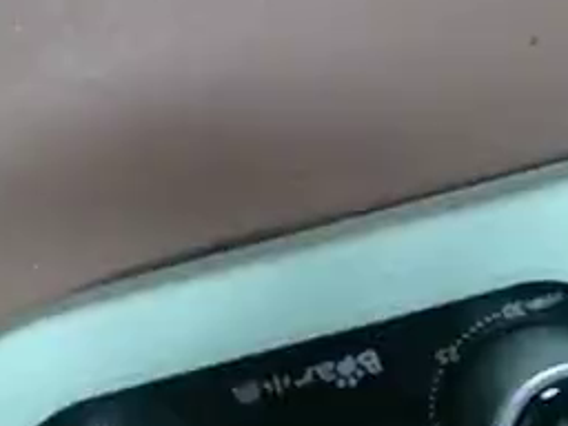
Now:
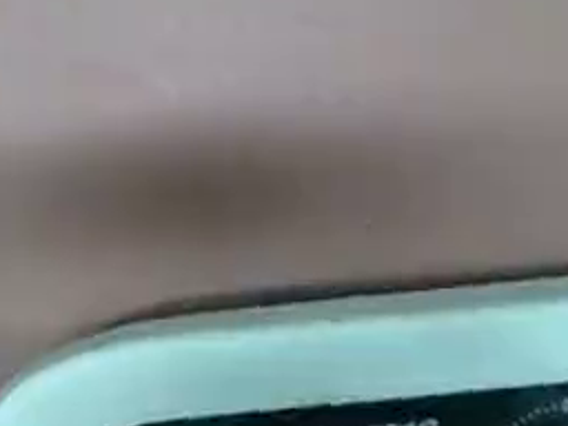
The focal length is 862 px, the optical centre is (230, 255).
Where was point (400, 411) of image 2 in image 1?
[336, 346]
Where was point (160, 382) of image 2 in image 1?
[84, 356]
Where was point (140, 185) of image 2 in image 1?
[51, 159]
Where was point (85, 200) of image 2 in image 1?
out of view
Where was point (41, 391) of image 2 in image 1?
out of view
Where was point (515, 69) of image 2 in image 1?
out of view
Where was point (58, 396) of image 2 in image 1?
out of view
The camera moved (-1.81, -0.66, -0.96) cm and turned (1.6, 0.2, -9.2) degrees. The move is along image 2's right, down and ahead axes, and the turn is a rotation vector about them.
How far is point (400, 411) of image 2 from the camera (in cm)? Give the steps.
Match in image 1: (336, 346)
Lens distortion: small
Corrected for the turn = (336, 346) rotated by (-1.6, -0.2, 9.2) degrees = (315, 386)
Parallax in x = 315 - 400 = -85 px
Pixels from centre = 315 - 230 = 85 px
Depth = (focal length * move right - pixels from centre * move ahead) / parallax = (862 * (-1.81) - 85 * (-0.96)) / (-85) = (-1560.22 - (-81.6)) / (-85) = -1478.62 / (-85) = 17.4 cm
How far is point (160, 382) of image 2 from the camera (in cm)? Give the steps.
Match in image 1: (84, 356)
Lens distortion: small
Corrected for the turn = (84, 356) rotated by (-1.6, -0.2, 9.2) degrees = (64, 355)
Parallax in x = 64 - 160 = -96 px
Pixels from centre = 64 - 230 = -166 px
Depth = (focal length * move right - pixels from centre * move ahead) / parallax = (862 * (-1.81) - (-166) * (-0.96)) / (-96) = (-1560.22 - 159.36) / (-96) = -1719.58 / (-96) = 17.9 cm
